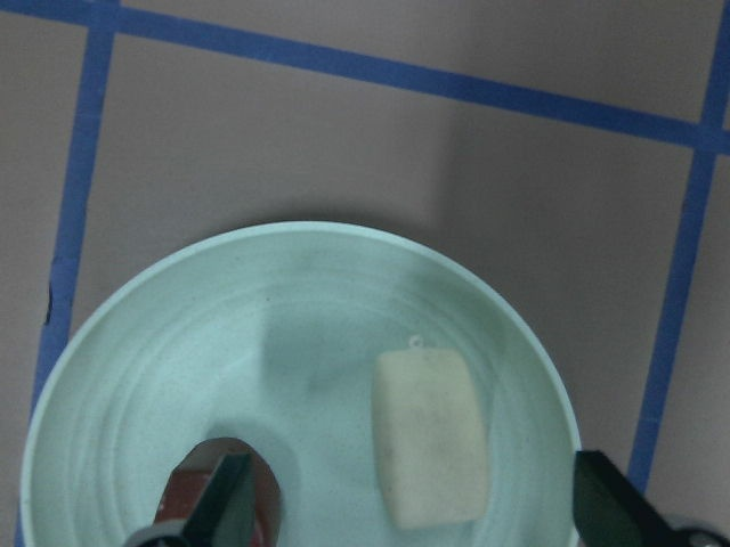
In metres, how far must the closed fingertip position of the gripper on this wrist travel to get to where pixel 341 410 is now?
0.053

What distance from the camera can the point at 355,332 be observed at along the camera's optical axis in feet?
0.673

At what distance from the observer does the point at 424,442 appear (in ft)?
0.686

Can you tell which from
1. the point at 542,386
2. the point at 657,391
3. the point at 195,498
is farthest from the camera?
the point at 657,391

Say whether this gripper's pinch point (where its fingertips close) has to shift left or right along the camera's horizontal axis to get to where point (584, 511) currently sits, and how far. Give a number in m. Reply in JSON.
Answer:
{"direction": "right", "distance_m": 0.044}

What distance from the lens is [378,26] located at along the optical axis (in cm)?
20.0

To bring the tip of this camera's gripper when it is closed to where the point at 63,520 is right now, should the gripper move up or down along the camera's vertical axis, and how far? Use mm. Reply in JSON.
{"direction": "down", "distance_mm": 32}

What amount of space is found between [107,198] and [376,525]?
16.6 centimetres

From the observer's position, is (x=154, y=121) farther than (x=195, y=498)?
Yes

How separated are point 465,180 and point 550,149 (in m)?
0.036

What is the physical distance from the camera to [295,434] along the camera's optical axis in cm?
20.7

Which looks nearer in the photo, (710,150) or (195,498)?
(195,498)

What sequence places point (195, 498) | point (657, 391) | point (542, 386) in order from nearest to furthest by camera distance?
1. point (195, 498)
2. point (542, 386)
3. point (657, 391)

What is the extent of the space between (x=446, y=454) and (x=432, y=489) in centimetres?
1.6

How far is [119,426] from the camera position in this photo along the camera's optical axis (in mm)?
199

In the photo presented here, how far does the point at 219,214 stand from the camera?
0.202 metres

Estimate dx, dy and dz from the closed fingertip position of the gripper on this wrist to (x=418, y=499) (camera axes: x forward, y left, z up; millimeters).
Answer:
(51, -7, -33)

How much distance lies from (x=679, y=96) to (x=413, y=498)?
0.192 metres

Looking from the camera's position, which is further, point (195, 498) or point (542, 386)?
point (542, 386)

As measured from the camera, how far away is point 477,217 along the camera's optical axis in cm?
20.8

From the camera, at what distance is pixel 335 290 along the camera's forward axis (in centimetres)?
20.2

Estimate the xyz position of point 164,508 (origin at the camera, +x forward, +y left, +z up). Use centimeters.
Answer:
(17.3, 6.7, -7.8)

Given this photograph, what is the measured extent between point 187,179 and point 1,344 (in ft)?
0.314

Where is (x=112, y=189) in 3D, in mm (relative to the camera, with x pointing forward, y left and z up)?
(199, 97, 31)

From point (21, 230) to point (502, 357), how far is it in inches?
7.39

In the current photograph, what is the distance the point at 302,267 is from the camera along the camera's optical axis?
19.6cm

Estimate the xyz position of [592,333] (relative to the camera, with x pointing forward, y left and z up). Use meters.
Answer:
(0.214, -0.090, -0.025)
